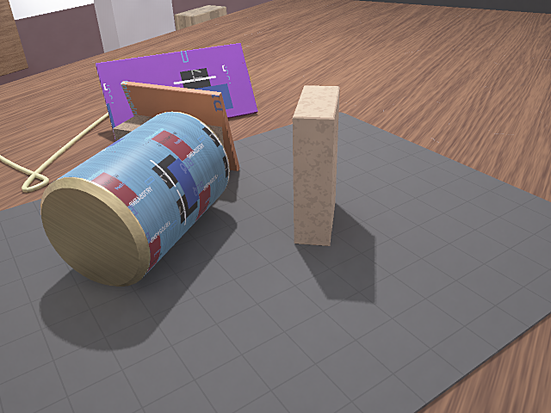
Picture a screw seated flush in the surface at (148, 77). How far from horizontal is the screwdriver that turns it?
32°
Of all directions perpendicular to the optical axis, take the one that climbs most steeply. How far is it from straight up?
32°
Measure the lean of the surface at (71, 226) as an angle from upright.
0°
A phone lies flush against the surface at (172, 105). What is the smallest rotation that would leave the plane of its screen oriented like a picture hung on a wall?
15°
